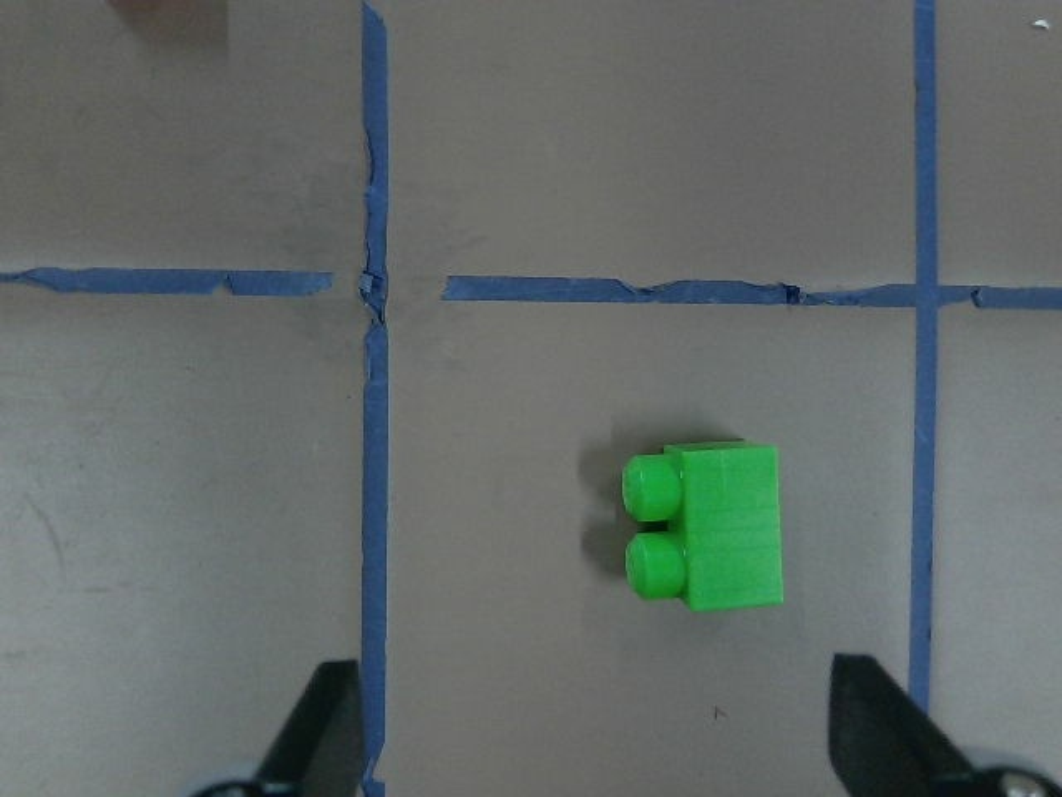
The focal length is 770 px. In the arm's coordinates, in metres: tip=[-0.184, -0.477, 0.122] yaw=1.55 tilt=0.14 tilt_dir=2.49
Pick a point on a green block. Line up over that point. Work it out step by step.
Green block: pixel (714, 490)
Where the gripper would land: (532, 538)
Offset right in the image ≈ 0.069 m
Offset up in the image ≈ 0.021 m
Image right, in the arm's axes = (cos(yaw), sin(yaw)) = (cos(1.55), sin(1.55)) = (0.021, 1.000)
Image up, in the arm's axes = (-sin(yaw), cos(yaw)) = (-1.000, 0.021)
Move = offset right × image right + offset up × image up = 0.069 × (0.021, 1.000) + 0.021 × (-1.000, 0.021) = (-0.020, 0.069) m
Target = tip + move = (-0.184, -0.477) + (-0.020, 0.069) = (-0.204, -0.408) m
Distance to move = √((-0.020)² + 0.069²) = 0.072 m
Lined up to begin with (within 0.02 m)? 0.072 ≥ 0.02, so no
